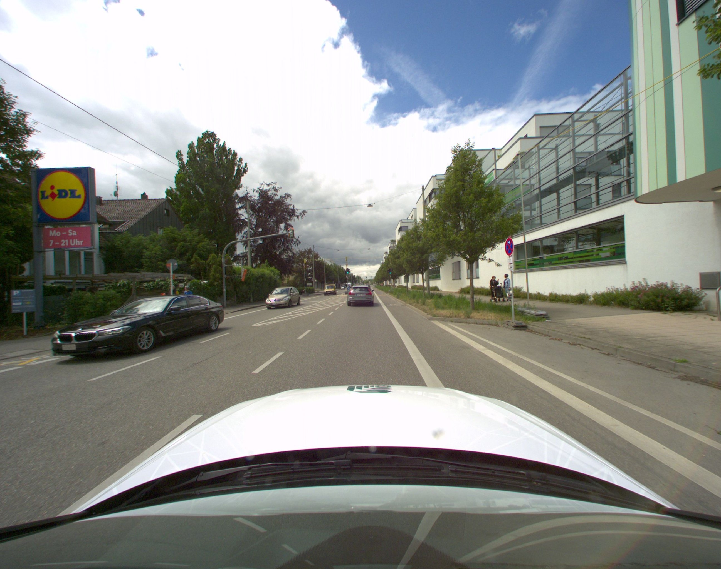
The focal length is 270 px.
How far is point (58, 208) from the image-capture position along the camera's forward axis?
12134 millimetres

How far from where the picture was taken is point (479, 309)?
11.7 m

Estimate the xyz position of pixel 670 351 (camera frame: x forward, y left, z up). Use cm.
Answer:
(496, -560, -125)

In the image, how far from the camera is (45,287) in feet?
50.1

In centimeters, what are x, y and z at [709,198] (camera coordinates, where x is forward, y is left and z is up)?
(873, -1113, 269)

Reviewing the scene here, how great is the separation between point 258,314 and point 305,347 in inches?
409

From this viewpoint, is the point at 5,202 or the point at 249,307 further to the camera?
the point at 249,307

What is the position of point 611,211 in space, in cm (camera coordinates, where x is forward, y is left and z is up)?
(1254, -1142, 326)

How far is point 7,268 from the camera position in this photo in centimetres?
1221

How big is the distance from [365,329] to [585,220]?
13.4 metres

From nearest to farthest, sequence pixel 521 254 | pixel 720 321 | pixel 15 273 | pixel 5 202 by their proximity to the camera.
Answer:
pixel 720 321 → pixel 5 202 → pixel 15 273 → pixel 521 254

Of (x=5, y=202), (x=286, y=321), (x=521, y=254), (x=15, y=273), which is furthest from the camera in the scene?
(x=521, y=254)

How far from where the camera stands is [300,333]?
849 centimetres

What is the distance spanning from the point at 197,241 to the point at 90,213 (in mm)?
11366

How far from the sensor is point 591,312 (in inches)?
376

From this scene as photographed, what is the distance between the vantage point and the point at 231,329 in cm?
1031

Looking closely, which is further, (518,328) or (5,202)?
(5,202)

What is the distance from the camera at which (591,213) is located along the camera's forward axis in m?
13.6

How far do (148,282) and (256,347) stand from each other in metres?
21.4

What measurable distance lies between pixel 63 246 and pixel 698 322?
2335 centimetres

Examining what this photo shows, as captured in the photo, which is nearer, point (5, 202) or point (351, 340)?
point (351, 340)

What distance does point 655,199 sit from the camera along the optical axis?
853 centimetres

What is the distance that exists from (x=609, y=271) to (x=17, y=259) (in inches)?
1092
